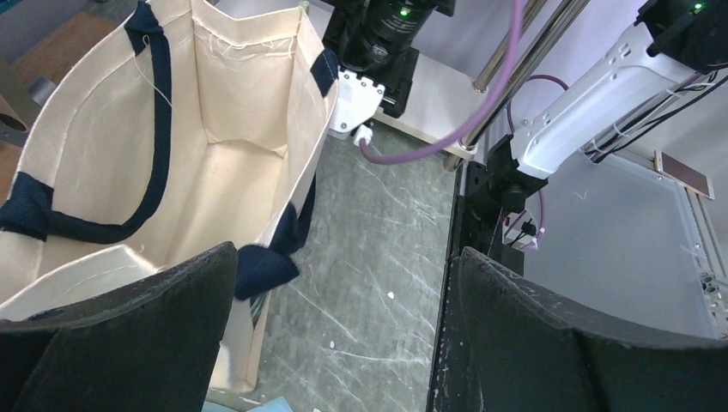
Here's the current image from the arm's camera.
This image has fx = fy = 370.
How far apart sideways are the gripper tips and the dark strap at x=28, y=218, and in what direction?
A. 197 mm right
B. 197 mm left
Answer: B. 197 mm left
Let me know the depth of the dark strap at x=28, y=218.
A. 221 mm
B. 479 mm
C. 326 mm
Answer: A. 221 mm
